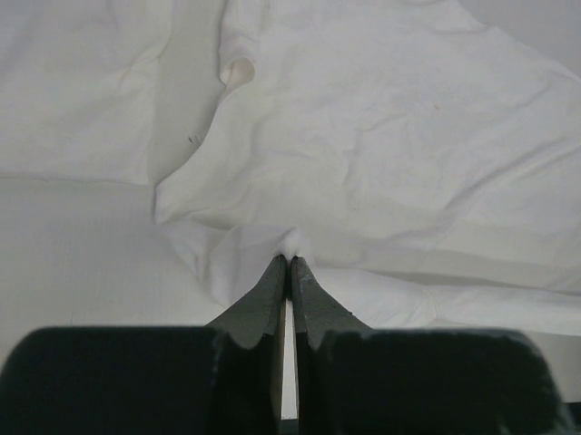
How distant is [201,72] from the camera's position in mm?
345

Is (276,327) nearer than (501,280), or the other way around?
(276,327)

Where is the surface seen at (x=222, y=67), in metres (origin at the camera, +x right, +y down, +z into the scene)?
(-0.065, -0.148, 0.337)

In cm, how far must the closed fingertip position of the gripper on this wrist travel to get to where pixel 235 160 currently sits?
21.3

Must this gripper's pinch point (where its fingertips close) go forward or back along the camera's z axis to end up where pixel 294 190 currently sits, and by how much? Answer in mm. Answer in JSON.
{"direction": "forward", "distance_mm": 200}

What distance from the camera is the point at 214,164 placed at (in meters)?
0.33

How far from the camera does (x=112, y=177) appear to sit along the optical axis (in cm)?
31.3

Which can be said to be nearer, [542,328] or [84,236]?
[84,236]

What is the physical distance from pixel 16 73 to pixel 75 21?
63 mm

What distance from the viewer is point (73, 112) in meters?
0.30

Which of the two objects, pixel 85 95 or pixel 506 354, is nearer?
pixel 506 354

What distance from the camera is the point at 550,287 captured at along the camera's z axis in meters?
0.45

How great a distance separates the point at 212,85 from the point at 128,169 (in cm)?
11.5

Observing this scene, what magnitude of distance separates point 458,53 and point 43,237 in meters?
0.48

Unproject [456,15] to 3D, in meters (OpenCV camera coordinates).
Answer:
(0.197, -0.249, 0.423)

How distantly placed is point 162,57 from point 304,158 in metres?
0.17

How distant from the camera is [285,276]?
123mm

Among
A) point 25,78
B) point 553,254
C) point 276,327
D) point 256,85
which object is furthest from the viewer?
point 553,254

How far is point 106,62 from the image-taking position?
30.2 centimetres

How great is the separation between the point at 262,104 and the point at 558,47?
415 millimetres

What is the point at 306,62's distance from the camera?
14.59 inches

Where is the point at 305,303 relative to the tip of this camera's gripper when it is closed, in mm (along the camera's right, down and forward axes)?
(5, 4, -56)

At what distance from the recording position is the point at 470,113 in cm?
42.6

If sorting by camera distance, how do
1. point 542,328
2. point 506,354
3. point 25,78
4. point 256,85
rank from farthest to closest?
point 542,328 → point 256,85 → point 25,78 → point 506,354

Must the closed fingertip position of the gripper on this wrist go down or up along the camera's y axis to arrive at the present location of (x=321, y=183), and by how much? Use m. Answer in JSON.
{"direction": "up", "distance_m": 0.058}

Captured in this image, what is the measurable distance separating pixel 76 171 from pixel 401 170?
0.32 metres

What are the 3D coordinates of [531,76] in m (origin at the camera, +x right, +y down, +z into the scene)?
(0.308, -0.189, 0.452)
